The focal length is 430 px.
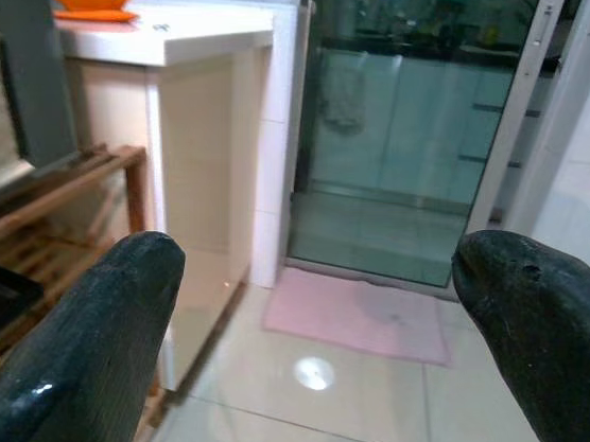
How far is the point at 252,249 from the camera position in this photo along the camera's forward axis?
1.267m

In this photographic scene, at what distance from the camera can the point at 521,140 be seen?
3.658ft

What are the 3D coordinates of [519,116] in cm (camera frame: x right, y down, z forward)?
(55.4, -26.0, 107.0)

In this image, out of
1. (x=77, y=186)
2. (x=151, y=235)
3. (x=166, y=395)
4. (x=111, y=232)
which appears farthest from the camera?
(x=166, y=395)

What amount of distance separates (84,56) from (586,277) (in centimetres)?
61.2

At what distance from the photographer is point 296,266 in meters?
1.419

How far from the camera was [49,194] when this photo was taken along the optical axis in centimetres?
46.4

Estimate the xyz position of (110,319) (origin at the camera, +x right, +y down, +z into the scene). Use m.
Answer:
(-0.028, 0.015, 0.066)

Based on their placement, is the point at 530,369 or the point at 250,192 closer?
the point at 530,369

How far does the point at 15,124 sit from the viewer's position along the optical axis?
40.9 cm

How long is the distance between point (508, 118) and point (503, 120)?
1.3 cm

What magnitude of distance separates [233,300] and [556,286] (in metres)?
1.216

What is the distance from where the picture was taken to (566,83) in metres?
0.989

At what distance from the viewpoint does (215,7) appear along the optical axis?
102.0 centimetres

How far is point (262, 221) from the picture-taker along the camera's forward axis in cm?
122.8

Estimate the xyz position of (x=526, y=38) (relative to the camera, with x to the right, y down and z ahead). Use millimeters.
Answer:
(542, -428, 1012)

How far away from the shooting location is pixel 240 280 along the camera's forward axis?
1.229 m

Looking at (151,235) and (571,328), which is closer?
(571,328)

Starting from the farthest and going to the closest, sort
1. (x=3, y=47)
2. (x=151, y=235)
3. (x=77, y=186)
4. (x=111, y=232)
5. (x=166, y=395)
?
(x=166, y=395), (x=111, y=232), (x=77, y=186), (x=3, y=47), (x=151, y=235)

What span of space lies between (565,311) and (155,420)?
98.5cm

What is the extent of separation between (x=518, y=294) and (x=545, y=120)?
114.5 centimetres

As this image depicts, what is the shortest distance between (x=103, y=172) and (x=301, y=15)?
67.2cm

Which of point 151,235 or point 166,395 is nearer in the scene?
point 151,235
